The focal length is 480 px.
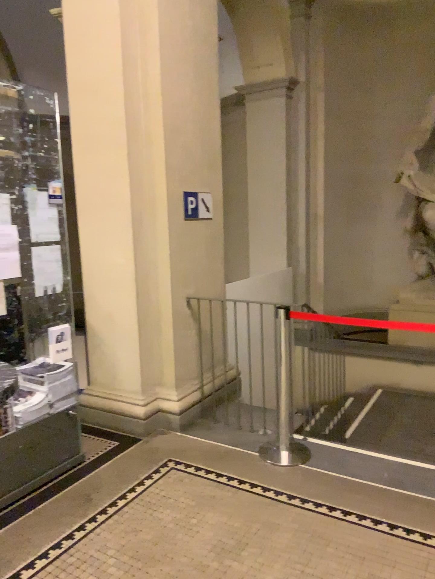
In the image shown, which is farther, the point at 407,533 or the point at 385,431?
the point at 385,431

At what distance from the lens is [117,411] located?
3734 millimetres

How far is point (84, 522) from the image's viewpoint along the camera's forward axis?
2.54m

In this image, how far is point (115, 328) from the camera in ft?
12.0

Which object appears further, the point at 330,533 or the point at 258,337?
the point at 258,337

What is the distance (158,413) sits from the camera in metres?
3.71

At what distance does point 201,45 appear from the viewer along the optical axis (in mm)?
3895

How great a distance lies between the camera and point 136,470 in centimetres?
306

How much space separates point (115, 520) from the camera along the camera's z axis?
2561mm

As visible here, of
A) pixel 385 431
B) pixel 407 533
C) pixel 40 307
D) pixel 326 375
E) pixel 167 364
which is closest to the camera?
pixel 407 533

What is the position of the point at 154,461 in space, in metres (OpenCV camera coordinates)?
(-0.41, 1.18, 3.18)

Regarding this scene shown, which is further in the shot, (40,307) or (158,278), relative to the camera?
(158,278)

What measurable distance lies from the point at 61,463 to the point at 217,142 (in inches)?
110

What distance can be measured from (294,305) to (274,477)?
114 centimetres

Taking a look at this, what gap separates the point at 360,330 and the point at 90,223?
2110mm

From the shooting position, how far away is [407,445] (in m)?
4.30

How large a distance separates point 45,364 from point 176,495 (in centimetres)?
120

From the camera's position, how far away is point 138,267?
353 cm

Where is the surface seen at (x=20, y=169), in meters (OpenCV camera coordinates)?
(-1.13, -0.65, 2.76)

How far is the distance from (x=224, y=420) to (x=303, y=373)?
75cm

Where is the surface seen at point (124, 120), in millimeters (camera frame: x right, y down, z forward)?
(-648, -1153, 3387)

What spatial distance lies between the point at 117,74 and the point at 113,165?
2.03 feet

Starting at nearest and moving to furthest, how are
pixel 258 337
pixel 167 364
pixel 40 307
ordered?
pixel 40 307, pixel 258 337, pixel 167 364
